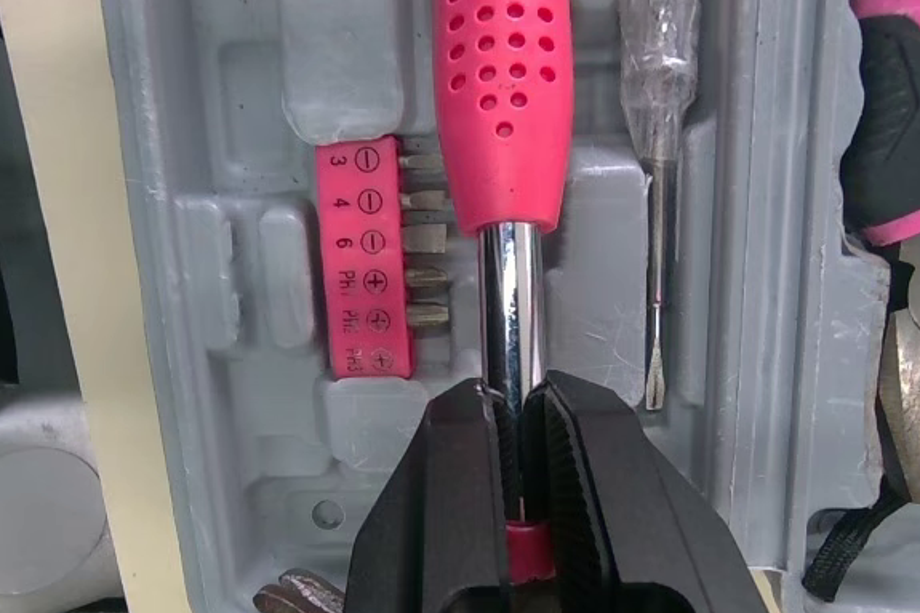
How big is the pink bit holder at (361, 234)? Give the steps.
Physical size ≈ 4.7 cm
Endpoints: (355, 142), (372, 377)
Apparent size = √((372 - 355)² + (377 - 142)²) = 236 px
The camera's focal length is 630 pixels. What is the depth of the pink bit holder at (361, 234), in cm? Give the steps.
Distance = focal length × physical size / apparent size = 630 × 4.7 / 236 = 12.5 cm
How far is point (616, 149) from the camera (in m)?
0.124
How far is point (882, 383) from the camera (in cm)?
12.8
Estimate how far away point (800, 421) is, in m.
0.127
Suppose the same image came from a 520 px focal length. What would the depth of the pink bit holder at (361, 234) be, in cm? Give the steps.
Distance = focal length × physical size / apparent size = 520 × 4.7 / 236 = 10.4 cm
